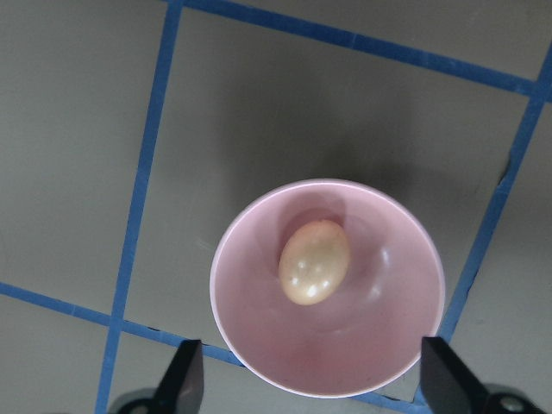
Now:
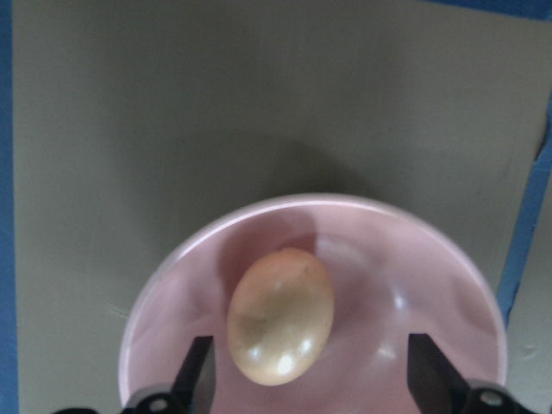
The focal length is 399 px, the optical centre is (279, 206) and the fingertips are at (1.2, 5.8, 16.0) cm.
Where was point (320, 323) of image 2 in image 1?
[338, 270]
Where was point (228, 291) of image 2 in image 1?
[282, 241]
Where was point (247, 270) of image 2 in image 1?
[297, 230]
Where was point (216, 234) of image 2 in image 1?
[278, 196]
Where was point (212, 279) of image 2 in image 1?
[272, 229]
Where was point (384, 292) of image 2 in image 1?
[380, 256]
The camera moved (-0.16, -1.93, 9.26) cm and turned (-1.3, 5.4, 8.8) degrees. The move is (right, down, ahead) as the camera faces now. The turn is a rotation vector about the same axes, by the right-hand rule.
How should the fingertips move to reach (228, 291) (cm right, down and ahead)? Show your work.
In image 1: (282, 241)
Lens distortion: small
Corrected for the turn = (282, 241) rotated by (1.3, -5.4, -8.8) degrees = (249, 234)
Shift in y = 234 - 291 = -57 px
Pixels from centre = 234 - 206 = 28 px
Depth = (focal length × move down - pixels from centre × move ahead) / shift = (399 × (-1.93) - 28 × 9.26) / (-57) = (-770.07 - 259.28) / (-57) = -1029.35 / (-57) = 18.1 cm
Right of the camera = (x - centre x) × depth / focal length = (228 - 279) × 18.1 / 399 = -2.3 cm
Down from the camera = (y - centre y) × depth / focal length = (291 - 206) × 18.1 / 399 = 3.9 cm
From the fingertips = (right, down, depth) - fingertips = (-2.3, 3.9, 18.1) - (1.2, 5.8, 16.0) = (-3.5, -1.9, 2.1) cm
Between the fingers? no
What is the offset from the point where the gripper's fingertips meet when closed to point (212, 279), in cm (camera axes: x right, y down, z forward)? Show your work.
In image 1: (272, 229)
Lens distortion: small
Corrected for the turn = (272, 229) rotated by (1.3, -5.4, -8.8) degrees = (237, 224)
Shift in y = 224 - 279 = -55 px
Pixels from centre = 224 - 206 = 18 px
Depth = (focal length × move down - pixels from centre × move ahead) / shift = (399 × (-1.93) - 18 × 9.26) / (-55) = (-770.07 - 166.68) / (-55) = -936.75 / (-55) = 17.0 cm
Right of the camera = (x - centre x) × depth / focal length = (212 - 279) × 17.0 / 399 = -2.9 cm
Down from the camera = (y - centre y) × depth / focal length = (279 - 206) × 17.0 / 399 = 3.1 cm
From the fingertips = (right, down, depth) - fingertips = (-2.9, 3.1, 17.0) - (1.2, 5.8, 16.0) = (-4.1, -2.7, 1.0) cm
Between the fingers? no
